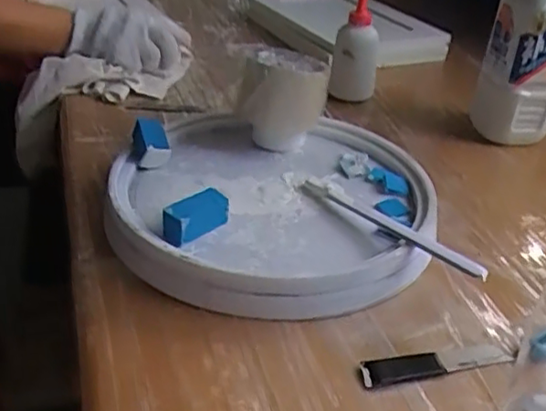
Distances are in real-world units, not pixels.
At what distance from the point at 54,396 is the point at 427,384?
1.166 meters

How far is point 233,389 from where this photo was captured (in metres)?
0.422

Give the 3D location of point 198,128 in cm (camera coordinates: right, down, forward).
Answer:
(-8.0, -8.3, 68.6)

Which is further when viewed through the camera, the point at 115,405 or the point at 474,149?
the point at 474,149

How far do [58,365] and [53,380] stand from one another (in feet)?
0.107

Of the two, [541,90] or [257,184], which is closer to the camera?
[257,184]

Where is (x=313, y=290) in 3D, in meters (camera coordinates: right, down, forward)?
(0.031, 0.064, 0.479)

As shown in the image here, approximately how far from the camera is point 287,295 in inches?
18.78

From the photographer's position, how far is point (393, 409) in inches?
16.50

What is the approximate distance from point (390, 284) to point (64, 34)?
50.6 cm

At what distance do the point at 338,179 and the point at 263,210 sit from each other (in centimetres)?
9.8

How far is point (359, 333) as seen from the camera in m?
0.482

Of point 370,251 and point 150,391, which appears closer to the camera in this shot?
point 150,391

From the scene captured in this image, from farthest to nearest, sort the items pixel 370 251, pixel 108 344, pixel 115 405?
pixel 370 251 → pixel 108 344 → pixel 115 405

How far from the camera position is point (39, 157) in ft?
2.835

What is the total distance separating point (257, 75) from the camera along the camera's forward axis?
612mm

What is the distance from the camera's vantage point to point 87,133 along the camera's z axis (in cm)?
71.4

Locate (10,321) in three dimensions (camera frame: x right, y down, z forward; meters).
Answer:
(-0.531, 0.234, 1.306)

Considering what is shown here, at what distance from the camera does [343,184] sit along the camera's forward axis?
0.616 meters

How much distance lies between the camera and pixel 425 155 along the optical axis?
0.778 meters

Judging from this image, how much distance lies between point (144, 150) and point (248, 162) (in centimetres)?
10.3

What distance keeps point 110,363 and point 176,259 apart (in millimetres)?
89

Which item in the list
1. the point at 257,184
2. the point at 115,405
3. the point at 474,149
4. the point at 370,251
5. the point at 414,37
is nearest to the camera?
the point at 115,405
